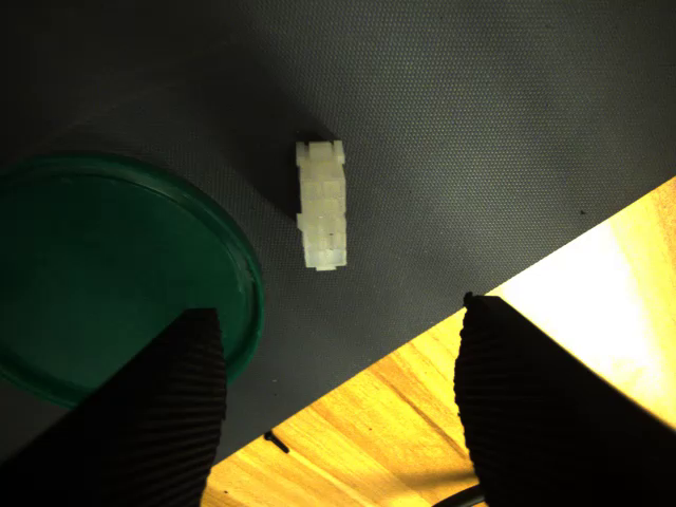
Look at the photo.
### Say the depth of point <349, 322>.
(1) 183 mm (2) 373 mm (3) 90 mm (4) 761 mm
(1) 183 mm

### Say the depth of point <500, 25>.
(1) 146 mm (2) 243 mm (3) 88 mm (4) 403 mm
(1) 146 mm

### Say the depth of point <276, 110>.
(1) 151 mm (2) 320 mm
(1) 151 mm

